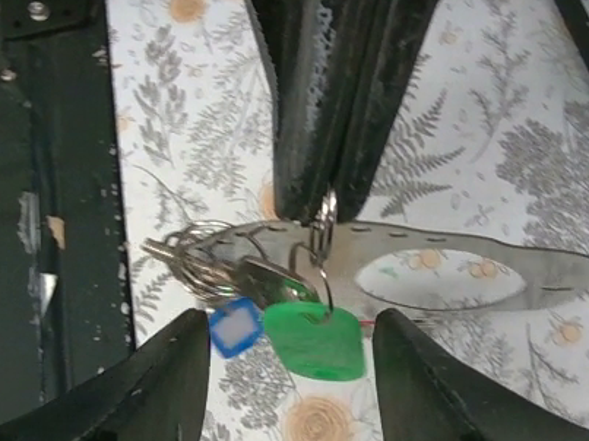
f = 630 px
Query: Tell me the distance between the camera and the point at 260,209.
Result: It's about 0.425 m away.
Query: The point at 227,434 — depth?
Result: 0.388 m, roughly.
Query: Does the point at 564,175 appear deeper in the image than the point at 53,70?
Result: no
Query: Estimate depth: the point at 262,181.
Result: It's about 0.430 m away.
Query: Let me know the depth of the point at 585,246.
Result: It's roughly 0.391 m from the lens.
